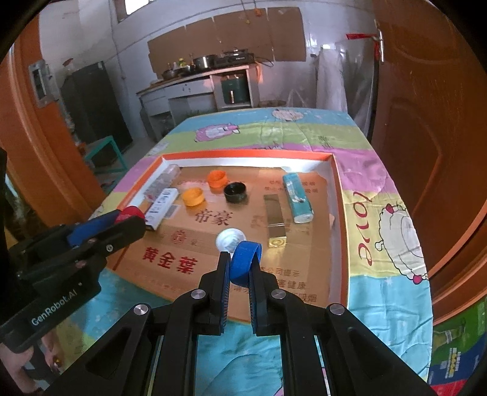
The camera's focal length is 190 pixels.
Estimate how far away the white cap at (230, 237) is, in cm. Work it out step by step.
Physical size ≈ 3.1 cm
Edge pixels: (219, 251), (238, 229)
Apparent size = √((238 − 219)² + (251 − 229)²) = 29 px
Depth = focal length × physical size / apparent size = 190 × 3.1 / 29 = 20.3 cm
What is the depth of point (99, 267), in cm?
8.2
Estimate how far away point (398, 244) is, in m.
0.16
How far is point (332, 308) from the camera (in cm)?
6.5
